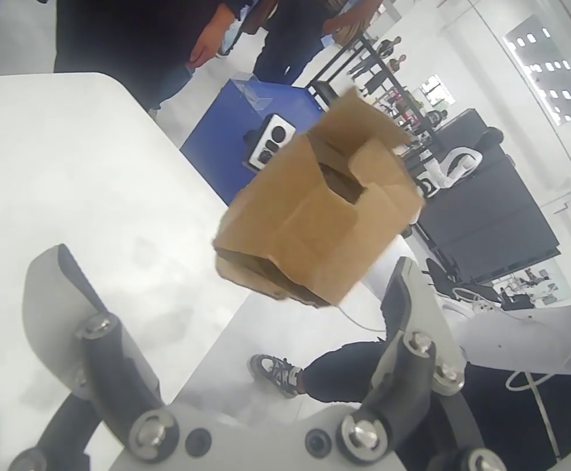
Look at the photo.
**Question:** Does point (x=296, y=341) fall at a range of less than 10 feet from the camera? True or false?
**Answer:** True.

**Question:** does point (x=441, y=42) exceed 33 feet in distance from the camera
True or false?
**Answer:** False.

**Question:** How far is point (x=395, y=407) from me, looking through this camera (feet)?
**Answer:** 0.2 feet.

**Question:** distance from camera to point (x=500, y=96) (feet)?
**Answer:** 17.5 feet.

